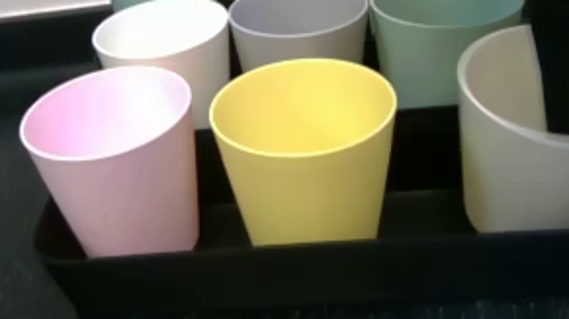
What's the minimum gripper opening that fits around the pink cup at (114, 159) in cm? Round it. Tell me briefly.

The width of the pink cup at (114, 159) is 7 cm.

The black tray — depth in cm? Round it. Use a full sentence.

Measured from the camera, the black tray is 27 cm away.

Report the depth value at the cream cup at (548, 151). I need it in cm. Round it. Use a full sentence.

From the viewpoint of this photo, the cream cup at (548, 151) is 23 cm away.

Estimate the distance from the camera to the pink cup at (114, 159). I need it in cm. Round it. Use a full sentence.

The photo places the pink cup at (114, 159) at a depth of 25 cm.

